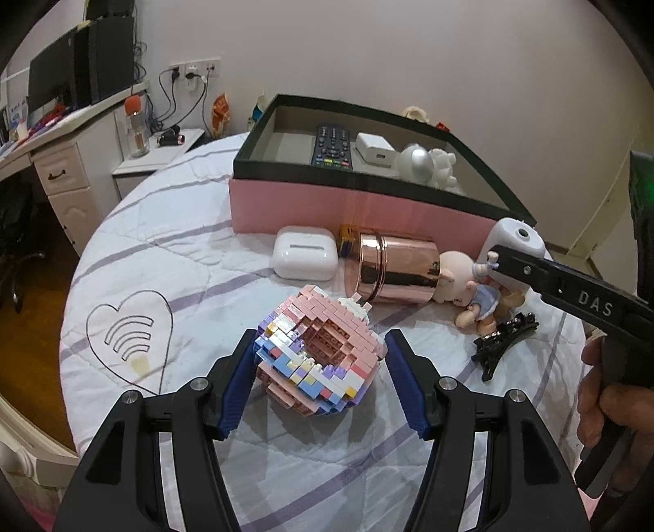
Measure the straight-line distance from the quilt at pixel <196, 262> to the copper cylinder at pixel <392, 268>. approx. 0.125 meters
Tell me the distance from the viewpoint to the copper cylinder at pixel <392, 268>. approx. 0.138 meters
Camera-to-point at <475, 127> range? approx. 1.001 meters
